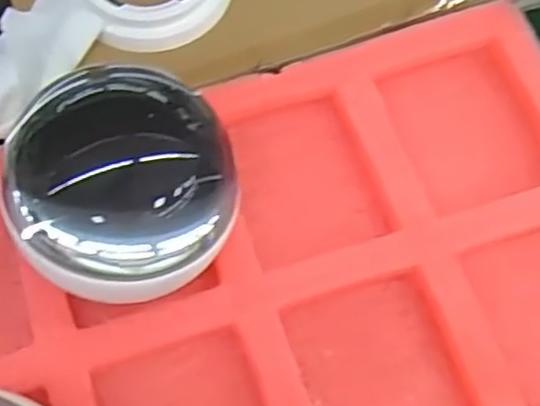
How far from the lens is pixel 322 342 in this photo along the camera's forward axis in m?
0.255

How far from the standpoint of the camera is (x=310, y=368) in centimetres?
25.0

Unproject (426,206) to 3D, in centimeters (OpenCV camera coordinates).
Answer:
(5.7, 0.2, 27.2)

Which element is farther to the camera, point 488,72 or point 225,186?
point 488,72

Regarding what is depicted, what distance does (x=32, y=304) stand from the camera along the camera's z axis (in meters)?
0.244

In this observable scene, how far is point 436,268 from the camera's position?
26.0 cm

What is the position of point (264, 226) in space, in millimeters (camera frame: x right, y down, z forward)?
(-3, 9, 262)

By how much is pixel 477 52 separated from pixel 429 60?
0.019 meters

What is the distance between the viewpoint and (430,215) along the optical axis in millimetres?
271

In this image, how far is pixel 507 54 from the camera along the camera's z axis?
0.969 feet

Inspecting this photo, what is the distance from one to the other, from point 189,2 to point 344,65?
0.070m

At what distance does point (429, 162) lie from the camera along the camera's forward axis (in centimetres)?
28.0

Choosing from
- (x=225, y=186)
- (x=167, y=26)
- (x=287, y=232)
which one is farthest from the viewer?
(x=167, y=26)

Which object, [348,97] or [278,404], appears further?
[348,97]

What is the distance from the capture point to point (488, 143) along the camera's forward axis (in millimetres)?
286

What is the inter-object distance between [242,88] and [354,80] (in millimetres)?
45

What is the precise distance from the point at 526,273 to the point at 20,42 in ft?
0.710

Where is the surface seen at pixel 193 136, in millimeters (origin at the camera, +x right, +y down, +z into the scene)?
(-25, -21, 223)

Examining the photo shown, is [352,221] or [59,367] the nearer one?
[59,367]

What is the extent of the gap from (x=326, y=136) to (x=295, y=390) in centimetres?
10.0

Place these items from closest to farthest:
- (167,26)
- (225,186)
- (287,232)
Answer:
(225,186) → (287,232) → (167,26)

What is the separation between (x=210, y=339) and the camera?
0.828 ft

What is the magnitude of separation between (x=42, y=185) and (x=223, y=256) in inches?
3.00
